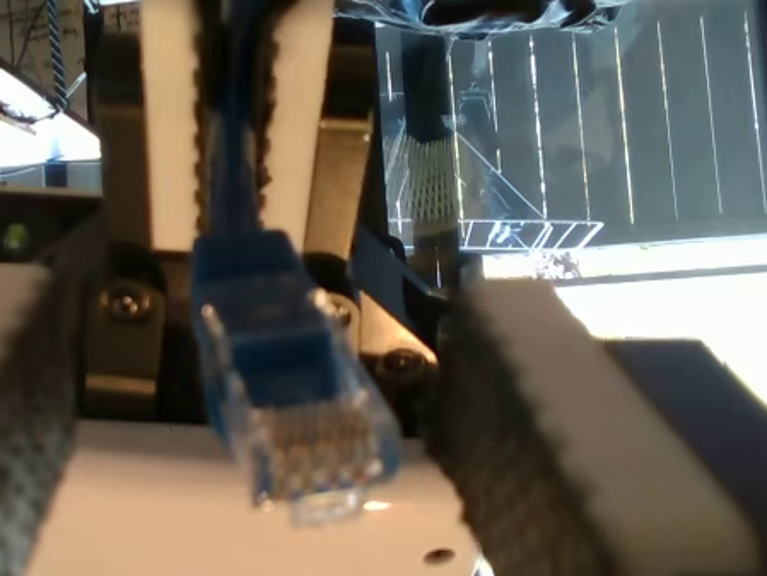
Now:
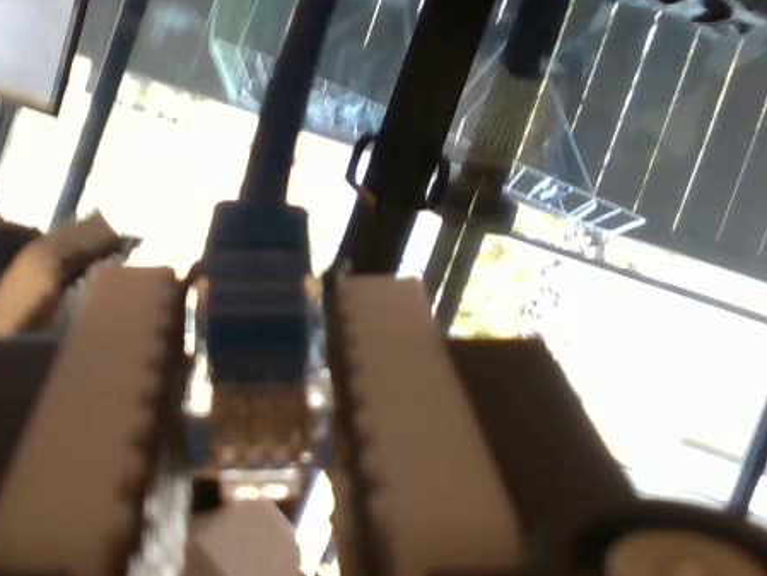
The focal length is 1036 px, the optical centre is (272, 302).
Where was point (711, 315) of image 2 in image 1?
[704, 285]
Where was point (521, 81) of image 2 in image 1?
[434, 146]
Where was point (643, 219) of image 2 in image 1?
[600, 223]
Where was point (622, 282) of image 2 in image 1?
[609, 288]
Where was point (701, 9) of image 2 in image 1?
[564, 14]
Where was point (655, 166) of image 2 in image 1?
[589, 173]
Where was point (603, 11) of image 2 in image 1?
[479, 52]
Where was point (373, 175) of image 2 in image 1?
hidden
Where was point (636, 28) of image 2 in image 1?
[515, 55]
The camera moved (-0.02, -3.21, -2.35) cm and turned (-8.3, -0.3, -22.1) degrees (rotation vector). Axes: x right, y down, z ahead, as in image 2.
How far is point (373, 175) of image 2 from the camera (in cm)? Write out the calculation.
Same point in image 1: hidden, so can't triangulate
Estimated depth ≈ 238.4 cm
